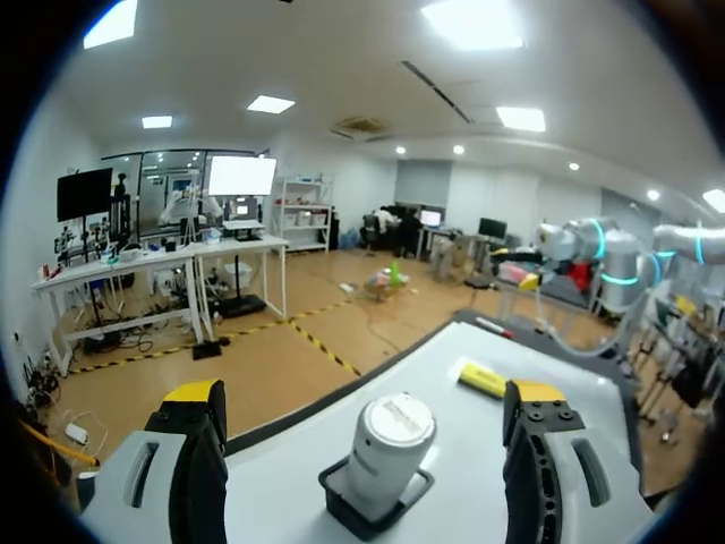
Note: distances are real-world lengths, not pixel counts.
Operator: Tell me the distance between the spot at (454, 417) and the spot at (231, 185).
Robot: roughly 2.21 m
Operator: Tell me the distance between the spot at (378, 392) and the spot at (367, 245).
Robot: roughly 5.03 m
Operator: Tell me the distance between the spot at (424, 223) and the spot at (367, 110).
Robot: roughly 2.66 m
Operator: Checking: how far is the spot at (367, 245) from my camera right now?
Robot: roughly 5.33 m
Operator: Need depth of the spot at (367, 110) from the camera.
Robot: roughly 2.99 m
